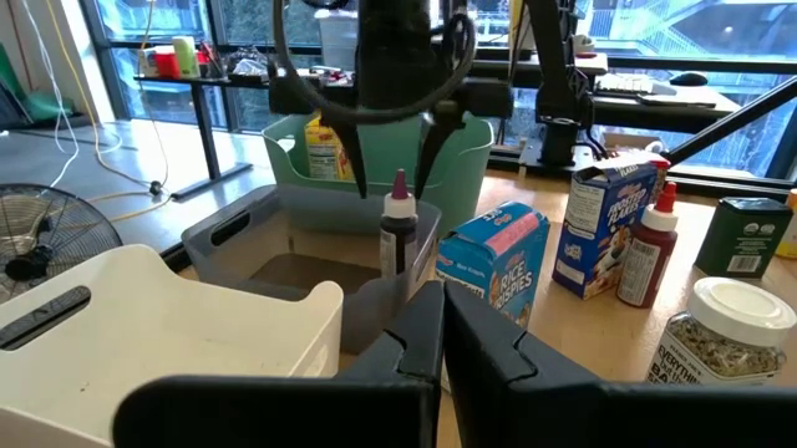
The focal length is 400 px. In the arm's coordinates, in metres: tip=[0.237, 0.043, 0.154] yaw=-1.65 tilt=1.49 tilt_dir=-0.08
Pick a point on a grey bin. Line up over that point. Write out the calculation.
Grey bin: at (299, 243)
Going straight down, the gripper lands: below the image
Error right in the image ≈ -0.122 m
Error up in the image ≈ 0.314 m
Image right, in the arm's axes = (cos(yaw), sin(yaw)) = (cos(-1.65), sin(-1.65)) = (-0.079, -0.997)
Image up, in the arm's axes = (-sin(yaw), cos(yaw)) = (0.997, -0.079)
Move = error right × image right + error up × image up = -0.122 × (-0.079, -0.997) + 0.314 × (0.997, -0.079) = (0.323, 0.097) m
New position = tip + move = (0.237, 0.043) + (0.323, 0.097) = (0.560, 0.140) m
Length of the move = √(0.323² + 0.097²) = 0.337 m
Lined up before moving (within 0.02 m)? 0.337 ≥ 0.02, so no
